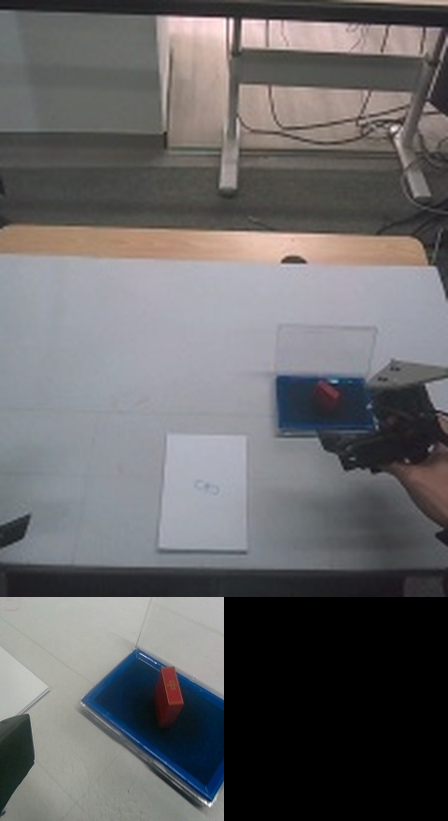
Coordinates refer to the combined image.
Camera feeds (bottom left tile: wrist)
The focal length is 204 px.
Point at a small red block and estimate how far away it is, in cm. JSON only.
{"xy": [169, 696], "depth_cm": 13.8}
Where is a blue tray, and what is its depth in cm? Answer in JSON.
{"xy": [192, 741], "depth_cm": 16.6}
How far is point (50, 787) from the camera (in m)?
0.17
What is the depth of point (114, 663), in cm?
22.8
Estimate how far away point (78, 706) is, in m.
0.20
